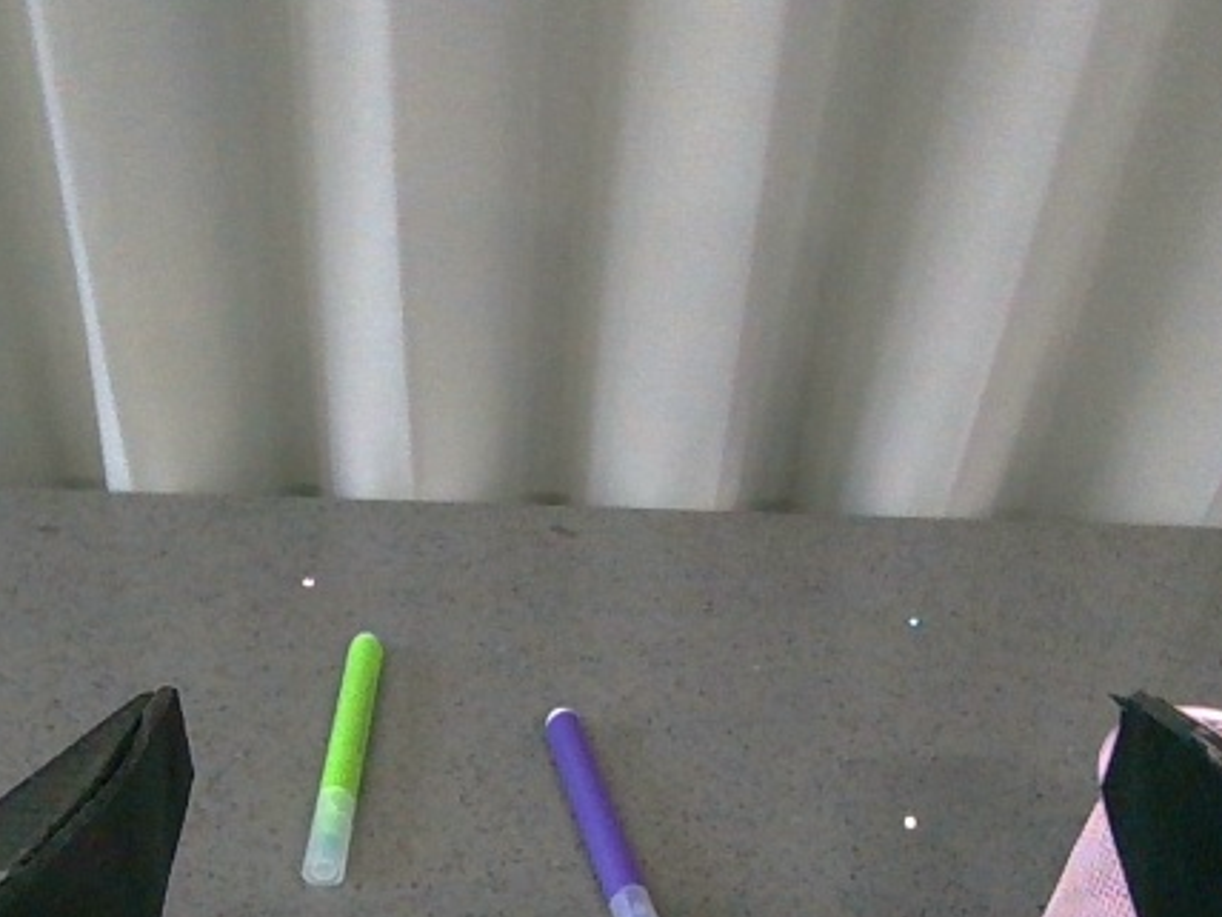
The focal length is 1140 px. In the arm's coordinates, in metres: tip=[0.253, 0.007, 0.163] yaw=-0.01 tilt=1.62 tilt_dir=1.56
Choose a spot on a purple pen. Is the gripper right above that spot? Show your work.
Purple pen: at (612, 844)
Where the gripper would land: below the image
Error right in the image ≈ 0.031 m
Error up in the image ≈ 0.245 m
Image right, in the arm's axes = (cos(yaw), sin(yaw)) = (cos(-0.01), sin(-0.01)) = (1.000, -0.010)
Image up, in the arm's axes = (-sin(yaw), cos(yaw)) = (0.010, 1.000)
Move = error right × image right + error up × image up = 0.031 × (1.000, -0.010) + 0.245 × (0.010, 1.000) = (0.033, 0.245) m
Goal = tip + move = (0.253, 0.007) + (0.033, 0.245) = (0.286, 0.252) m
Distance to move = √(0.033² + 0.245²) = 0.247 m
Lined up (within 0.02 m)? 0.247 ≥ 0.02, so no
